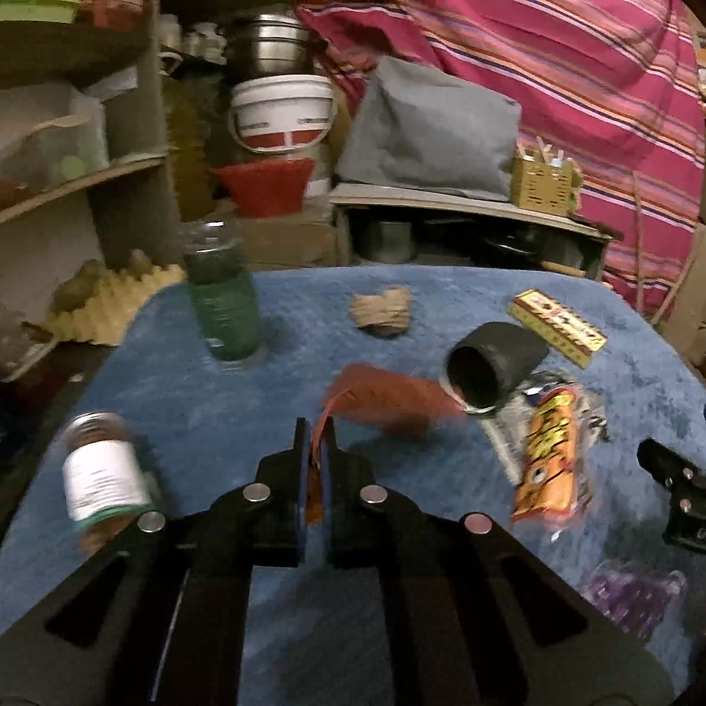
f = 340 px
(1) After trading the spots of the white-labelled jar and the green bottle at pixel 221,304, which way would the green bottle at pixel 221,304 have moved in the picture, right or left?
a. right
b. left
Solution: b
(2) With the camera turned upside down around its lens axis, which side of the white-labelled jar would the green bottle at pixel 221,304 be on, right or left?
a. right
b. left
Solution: b
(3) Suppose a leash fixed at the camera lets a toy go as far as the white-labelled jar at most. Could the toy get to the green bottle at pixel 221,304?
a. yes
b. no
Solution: b
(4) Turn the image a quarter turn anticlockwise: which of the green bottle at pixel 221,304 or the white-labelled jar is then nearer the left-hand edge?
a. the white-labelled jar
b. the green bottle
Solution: b
